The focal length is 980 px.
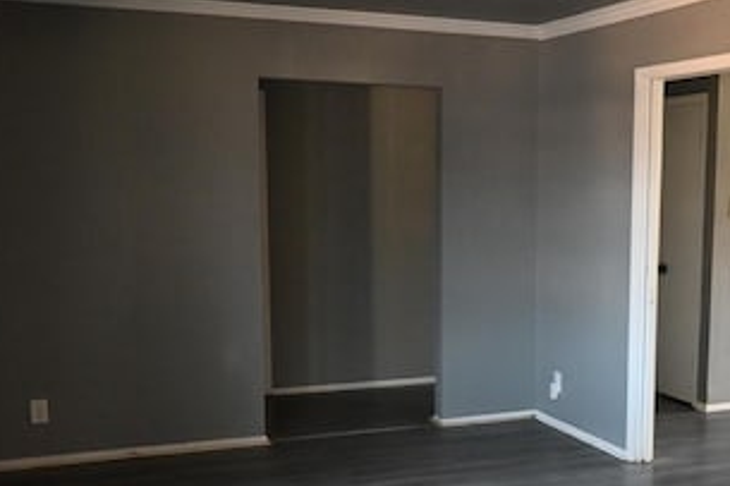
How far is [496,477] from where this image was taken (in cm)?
498

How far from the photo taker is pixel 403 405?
22.3 ft

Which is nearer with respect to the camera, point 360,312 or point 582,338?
point 582,338

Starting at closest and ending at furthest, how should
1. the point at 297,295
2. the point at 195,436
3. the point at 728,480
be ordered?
the point at 728,480 → the point at 195,436 → the point at 297,295

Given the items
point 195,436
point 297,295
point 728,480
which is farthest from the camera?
point 297,295

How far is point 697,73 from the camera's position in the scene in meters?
4.65

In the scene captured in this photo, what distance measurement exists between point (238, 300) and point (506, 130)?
192 centimetres

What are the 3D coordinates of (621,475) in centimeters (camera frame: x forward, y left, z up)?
(497, -134, -122)

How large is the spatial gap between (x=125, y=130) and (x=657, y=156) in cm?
281

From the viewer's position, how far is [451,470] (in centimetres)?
513

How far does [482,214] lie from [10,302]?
8.74 ft

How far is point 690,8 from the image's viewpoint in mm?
4669

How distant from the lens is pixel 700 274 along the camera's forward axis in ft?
21.3

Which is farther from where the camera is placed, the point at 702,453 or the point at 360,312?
the point at 360,312

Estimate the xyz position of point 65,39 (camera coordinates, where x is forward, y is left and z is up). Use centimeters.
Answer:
(542, 150, 103)

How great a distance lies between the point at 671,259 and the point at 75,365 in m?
3.96

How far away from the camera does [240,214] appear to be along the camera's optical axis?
5.70 meters

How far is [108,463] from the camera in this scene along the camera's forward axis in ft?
18.0

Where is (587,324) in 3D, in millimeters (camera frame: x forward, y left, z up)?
(5666, -1307, -476)

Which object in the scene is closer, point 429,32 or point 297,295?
point 429,32

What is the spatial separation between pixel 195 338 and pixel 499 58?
8.04ft

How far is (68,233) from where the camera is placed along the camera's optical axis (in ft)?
18.0

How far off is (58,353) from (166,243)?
800 mm
